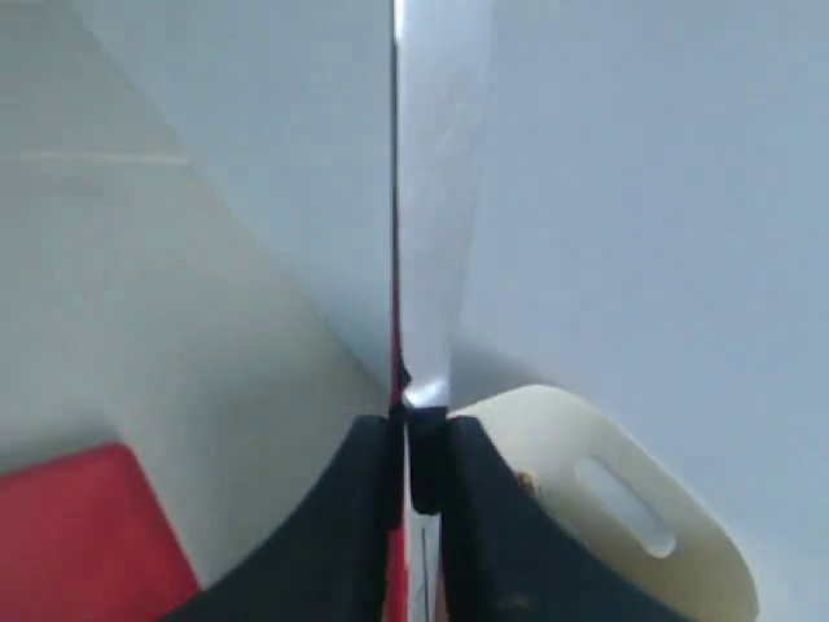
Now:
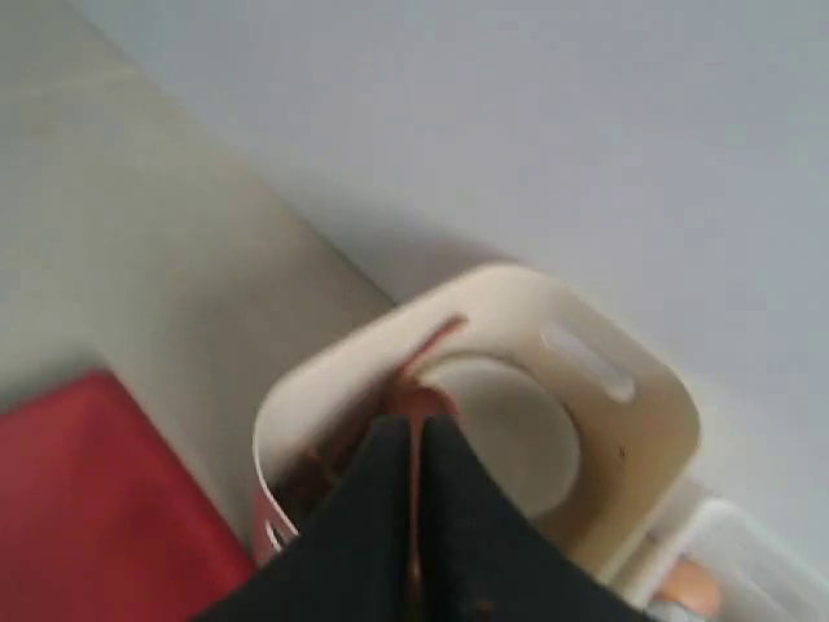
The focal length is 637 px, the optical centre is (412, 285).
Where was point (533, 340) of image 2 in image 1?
[566, 476]
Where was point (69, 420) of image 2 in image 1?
[76, 490]
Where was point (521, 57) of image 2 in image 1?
[592, 199]
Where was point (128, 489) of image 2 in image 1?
[129, 576]
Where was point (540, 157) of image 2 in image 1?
[598, 290]
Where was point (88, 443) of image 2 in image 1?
[93, 519]
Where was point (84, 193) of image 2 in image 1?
[123, 275]
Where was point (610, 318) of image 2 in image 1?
[654, 457]
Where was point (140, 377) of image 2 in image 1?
[154, 460]
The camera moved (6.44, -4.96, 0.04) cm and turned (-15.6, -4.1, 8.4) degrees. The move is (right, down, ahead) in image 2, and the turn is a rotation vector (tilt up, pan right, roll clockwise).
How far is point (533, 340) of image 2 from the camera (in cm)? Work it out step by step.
Same point in image 1: (566, 476)
Lens distortion: small
Corrected for the turn = (566, 476) rotated by (15.6, 4.1, -8.4) degrees = (622, 273)
Shift in x = 622 - 533 = 89 px
Pixels from centre = 622 - 412 = 210 px
Depth = (focal length × move right - pixels from centre × move ahead) / shift = (637 × 6.44 - 210 × 0.04) / 89 = (4102.28 - 8.4) / 89 = 4093.88 / 89 = 46.0 cm
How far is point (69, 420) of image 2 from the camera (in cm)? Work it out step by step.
Same point in image 1: (76, 490)
Lens distortion: small
Corrected for the turn = (76, 490) rotated by (15.6, 4.1, -8.4) degrees = (167, 346)
Shift in x = 167 - 69 = 98 px
Pixels from centre = 167 - 412 = -245 px
Depth = (focal length × move right - pixels from centre × move ahead) / shift = (637 × 6.44 - (-245) × 0.04) / 98 = (4102.28 - (-9.8)) / 98 = 4112.08 / 98 = 42.0 cm
